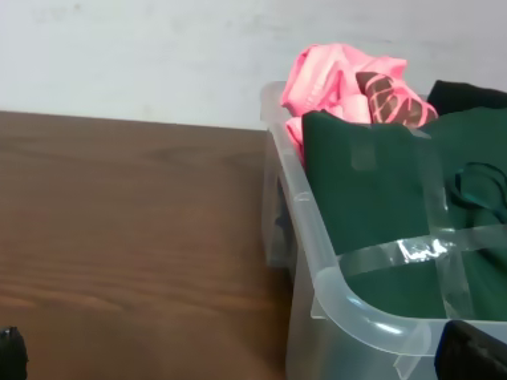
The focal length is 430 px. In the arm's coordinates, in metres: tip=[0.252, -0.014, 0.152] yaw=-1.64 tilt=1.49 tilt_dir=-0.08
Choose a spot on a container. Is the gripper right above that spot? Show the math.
Container: at (361, 379)
Going straight down, the gripper lands: below the picture
Offset right in the picture ≈ 0.067 m
Offset up in the picture ≈ 0.048 m
Picture right, in the arm's axes = (cos(yaw), sin(yaw)) = (cos(-1.64), sin(-1.64)) = (-0.069, -0.998)
Picture up, in the arm's axes = (-sin(yaw), cos(yaw)) = (0.998, -0.069)
Move = offset right × picture right + offset up × picture up = 0.067 × (-0.069, -0.998) + 0.048 × (0.998, -0.069) = (0.043, -0.070) m
Goal = tip + move = (0.252, -0.014) + (0.043, -0.070) = (0.295, -0.084) m
Length of the move = √(0.043² + (-0.070)²) = 0.082 m
Lined up (within 0.02 m)? 0.082 ≥ 0.02, so no
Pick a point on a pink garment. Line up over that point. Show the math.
Pink garment: at (335, 73)
Going straight down, the gripper lands: below the picture
Offset right in the picture ≈ 0.087 m
Offset up in the picture ≈ 0.261 m
Picture right, in the arm's axes = (cos(yaw), sin(yaw)) = (cos(-1.64), sin(-1.64)) = (-0.069, -0.998)
Picture up, in the arm's axes = (-sin(yaw), cos(yaw)) = (0.998, -0.069)
Move = offset right × picture right + offset up × picture up = 0.087 × (-0.069, -0.998) + 0.261 × (0.998, -0.069) = (0.254, -0.105) m
Goal = tip + move = (0.252, -0.014) + (0.254, -0.105) = (0.506, -0.119) m
Length of the move = √(0.254² + (-0.105)²) = 0.275 m
Lined up before moving (within 0.02 m)? 0.275 ≥ 0.02, so no
